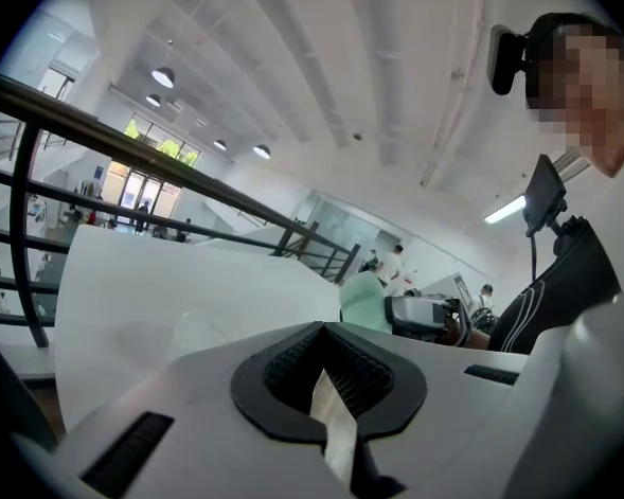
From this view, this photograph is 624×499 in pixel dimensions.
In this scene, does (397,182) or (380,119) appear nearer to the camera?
(380,119)

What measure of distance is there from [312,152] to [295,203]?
1.976 m

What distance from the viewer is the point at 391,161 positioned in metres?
3.832

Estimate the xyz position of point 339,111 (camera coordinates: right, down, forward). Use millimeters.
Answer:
(645, -3384, 3134)

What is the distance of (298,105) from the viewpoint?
3.459 metres

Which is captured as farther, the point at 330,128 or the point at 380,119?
the point at 330,128

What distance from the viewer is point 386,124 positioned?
271.0cm

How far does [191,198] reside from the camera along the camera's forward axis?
6279 mm

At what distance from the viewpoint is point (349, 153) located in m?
4.532

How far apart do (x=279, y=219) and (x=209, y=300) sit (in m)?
0.767

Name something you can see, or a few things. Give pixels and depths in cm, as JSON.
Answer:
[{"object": "soap", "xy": [362, 302], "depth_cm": 15.5}, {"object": "dish", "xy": [189, 333], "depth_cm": 25.5}]

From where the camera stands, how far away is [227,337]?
31.5 cm

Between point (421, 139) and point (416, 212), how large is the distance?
1804 mm

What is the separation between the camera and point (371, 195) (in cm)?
416.7

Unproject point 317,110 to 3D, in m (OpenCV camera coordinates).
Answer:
(0.104, -3.678, 3.411)

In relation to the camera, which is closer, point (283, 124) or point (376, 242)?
point (283, 124)

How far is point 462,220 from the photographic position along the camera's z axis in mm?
3083

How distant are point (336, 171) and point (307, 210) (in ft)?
6.128
